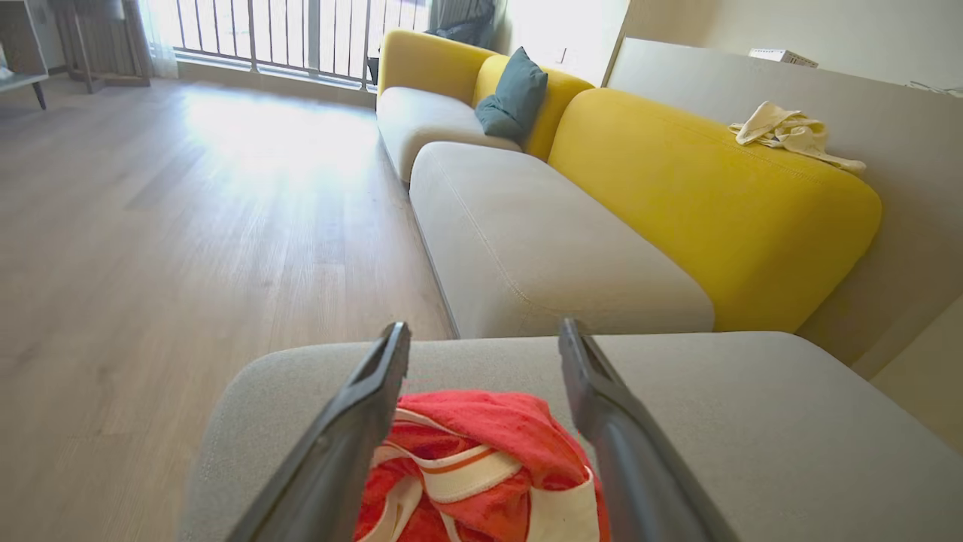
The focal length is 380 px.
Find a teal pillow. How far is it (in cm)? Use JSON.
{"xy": [511, 97], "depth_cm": 166.4}
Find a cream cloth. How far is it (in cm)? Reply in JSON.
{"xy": [786, 131], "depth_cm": 87.5}
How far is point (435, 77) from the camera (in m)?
2.385
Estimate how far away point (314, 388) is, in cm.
40.4
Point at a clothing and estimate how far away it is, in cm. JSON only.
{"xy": [481, 459], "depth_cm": 23.1}
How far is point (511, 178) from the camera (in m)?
1.172
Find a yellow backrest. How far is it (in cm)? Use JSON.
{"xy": [700, 188], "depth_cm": 93.6}
